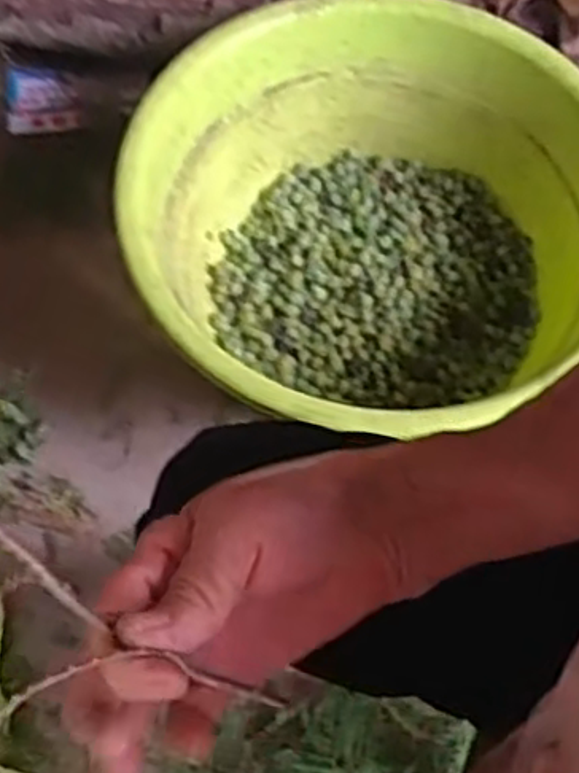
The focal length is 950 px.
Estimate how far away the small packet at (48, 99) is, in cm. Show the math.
Edges: (5, 102), (80, 102)
Real size ≈ 8.5 cm
Apparent size = 80 − 5 = 75 px
Depth = focal length × real size / apparent size = 950 × 8.5 / 75 = 107.7 cm
